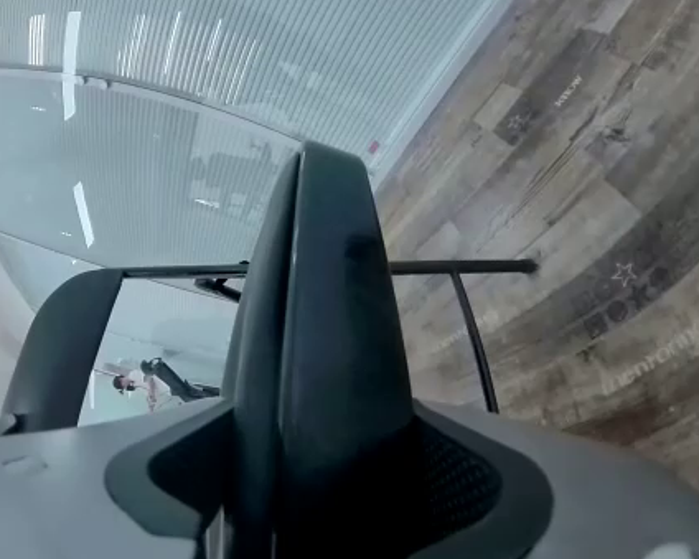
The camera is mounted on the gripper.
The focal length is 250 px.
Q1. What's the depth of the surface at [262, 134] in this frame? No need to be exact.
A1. 31 inches

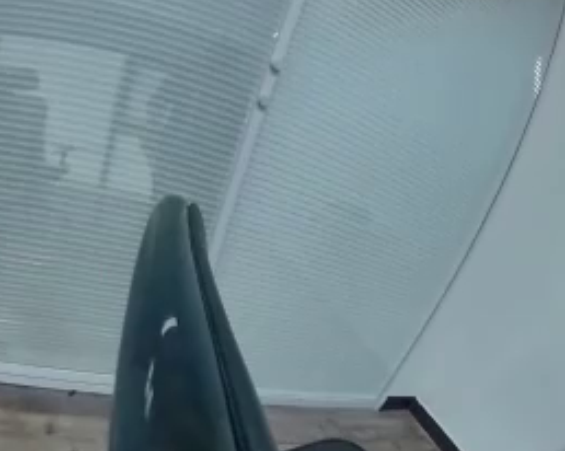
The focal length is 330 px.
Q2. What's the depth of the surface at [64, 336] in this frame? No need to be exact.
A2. 38 inches

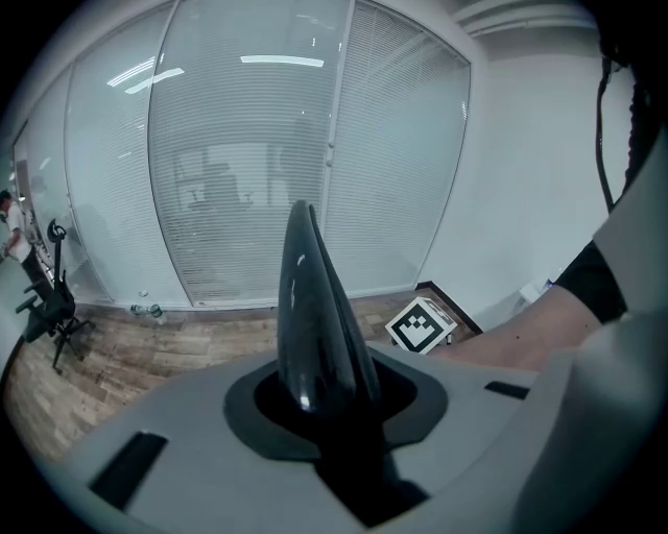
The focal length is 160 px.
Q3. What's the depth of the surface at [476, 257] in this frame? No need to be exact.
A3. 46 inches

